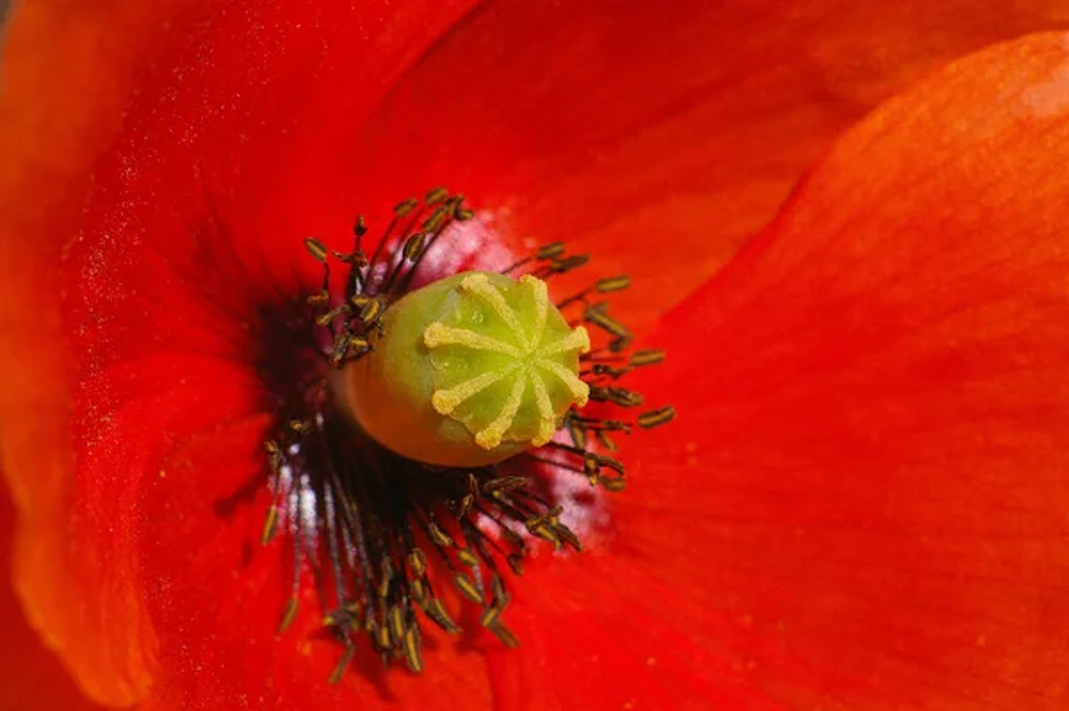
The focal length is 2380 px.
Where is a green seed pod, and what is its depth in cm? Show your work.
Pixel: (467, 371)
Opposite edges: (342, 405), (587, 337)
Size in the image = sqrt((587 - 342)^2 + (405 - 337)^2) = 254 px
True size ≈ 1.1 cm
Depth = focal length * true size / size in the image = 2380 * 1.1 / 254 = 10.3 cm
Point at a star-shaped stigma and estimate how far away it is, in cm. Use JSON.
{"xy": [508, 362], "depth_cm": 9.9}
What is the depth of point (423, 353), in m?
0.10
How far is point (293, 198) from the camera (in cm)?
10.4
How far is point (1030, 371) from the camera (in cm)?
10.5
